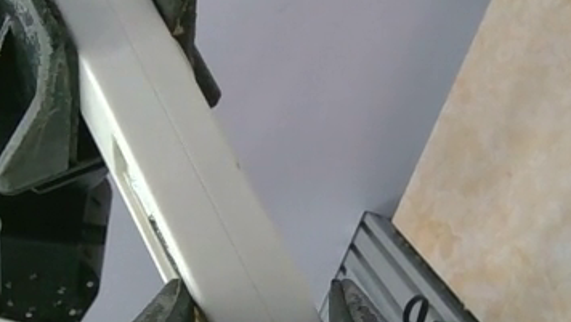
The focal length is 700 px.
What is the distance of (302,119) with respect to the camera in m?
0.74

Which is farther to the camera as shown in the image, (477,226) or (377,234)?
(377,234)

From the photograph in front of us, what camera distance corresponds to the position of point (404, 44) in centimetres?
74.3

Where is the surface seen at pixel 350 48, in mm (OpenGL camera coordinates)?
(68, 116, -730)

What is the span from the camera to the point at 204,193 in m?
0.13

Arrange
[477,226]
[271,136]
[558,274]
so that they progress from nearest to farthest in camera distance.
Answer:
[558,274], [477,226], [271,136]

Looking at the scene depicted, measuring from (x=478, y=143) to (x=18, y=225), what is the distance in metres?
0.44

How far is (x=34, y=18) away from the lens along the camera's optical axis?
0.13 m

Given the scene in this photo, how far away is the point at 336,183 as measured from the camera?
78.2 centimetres

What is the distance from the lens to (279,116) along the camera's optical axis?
2.422ft

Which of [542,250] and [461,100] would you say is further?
[461,100]

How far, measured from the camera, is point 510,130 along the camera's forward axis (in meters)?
0.60

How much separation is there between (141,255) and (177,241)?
643 mm

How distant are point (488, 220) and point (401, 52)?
0.23 m

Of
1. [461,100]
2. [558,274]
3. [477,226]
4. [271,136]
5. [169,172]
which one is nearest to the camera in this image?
[169,172]

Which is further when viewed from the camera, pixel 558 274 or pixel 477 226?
pixel 477 226

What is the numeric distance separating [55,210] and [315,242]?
50.7 centimetres

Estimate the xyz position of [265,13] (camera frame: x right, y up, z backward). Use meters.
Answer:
(-0.020, 0.145, -0.696)

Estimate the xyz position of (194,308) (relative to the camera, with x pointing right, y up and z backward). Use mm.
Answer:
(-17, -28, -130)

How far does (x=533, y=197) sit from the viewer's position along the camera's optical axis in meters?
0.55

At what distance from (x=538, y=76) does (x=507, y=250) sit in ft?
0.49

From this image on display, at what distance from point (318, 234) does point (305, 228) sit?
0.061 ft

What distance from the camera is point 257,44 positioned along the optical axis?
2.311ft
